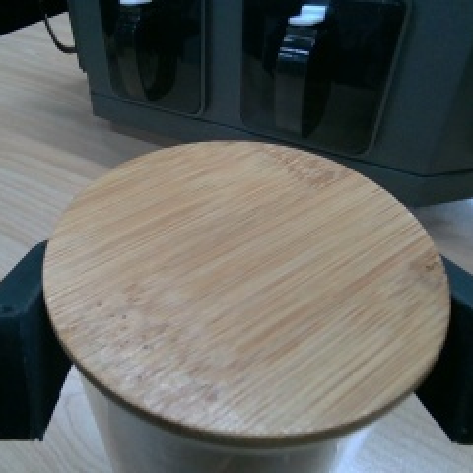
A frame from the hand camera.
* **grip width for the round bamboo lid:** 6.6cm
